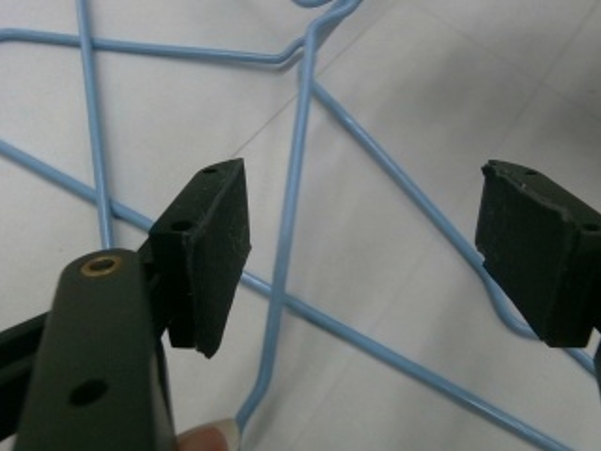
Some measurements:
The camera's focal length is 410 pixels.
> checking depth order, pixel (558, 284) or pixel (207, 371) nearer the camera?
pixel (558, 284)
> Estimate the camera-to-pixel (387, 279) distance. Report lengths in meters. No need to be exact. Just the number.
0.16
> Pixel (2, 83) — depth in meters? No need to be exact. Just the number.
0.19
